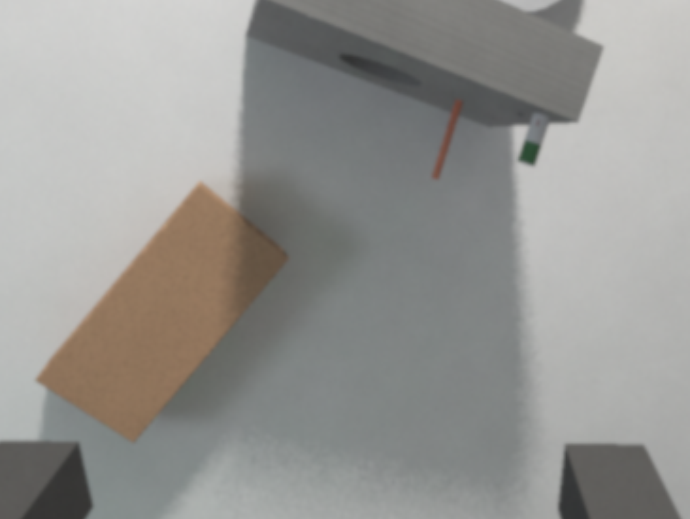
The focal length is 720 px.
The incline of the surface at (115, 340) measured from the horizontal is 0°.
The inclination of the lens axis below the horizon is 77°.
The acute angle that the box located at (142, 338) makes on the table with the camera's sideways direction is 49°.
